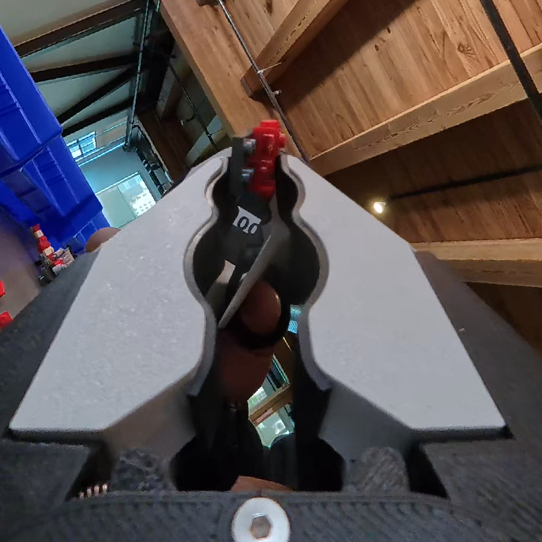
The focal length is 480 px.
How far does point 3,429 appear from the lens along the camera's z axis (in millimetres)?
67

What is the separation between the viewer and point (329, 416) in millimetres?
75

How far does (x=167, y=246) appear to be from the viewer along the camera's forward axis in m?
0.095

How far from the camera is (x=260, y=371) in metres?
0.256

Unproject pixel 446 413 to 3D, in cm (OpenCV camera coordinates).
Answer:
(2.4, 1.9, 7.0)

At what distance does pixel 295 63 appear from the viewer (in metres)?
4.699

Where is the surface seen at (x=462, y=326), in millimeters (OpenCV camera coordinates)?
(31, 8, 81)

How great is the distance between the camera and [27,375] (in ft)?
0.238

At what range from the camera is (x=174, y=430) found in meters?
0.074

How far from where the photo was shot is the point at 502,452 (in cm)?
6.6

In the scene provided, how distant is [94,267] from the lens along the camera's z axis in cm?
9.1

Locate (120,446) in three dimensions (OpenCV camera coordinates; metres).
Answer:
(-0.020, 0.023, 0.067)
